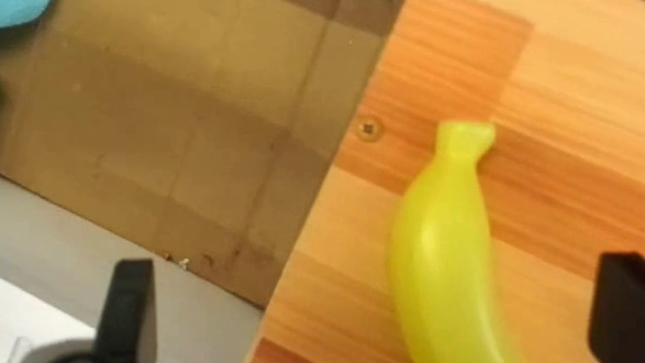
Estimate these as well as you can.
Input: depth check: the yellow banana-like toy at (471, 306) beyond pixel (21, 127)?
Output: Nope.
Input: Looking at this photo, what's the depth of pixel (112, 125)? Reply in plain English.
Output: Roughly 14.5 inches from the viewpoint.
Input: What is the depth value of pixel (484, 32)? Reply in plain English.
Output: Its depth is about 9.5 inches.
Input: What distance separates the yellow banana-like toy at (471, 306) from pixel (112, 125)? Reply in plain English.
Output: Roughly 8.2 inches.
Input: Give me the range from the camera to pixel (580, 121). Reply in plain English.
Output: It's roughly 9.4 inches from the lens.
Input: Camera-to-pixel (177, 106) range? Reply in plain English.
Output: Looks like 14.2 inches.
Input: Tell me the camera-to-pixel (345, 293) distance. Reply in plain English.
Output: Its depth is about 10.1 inches.
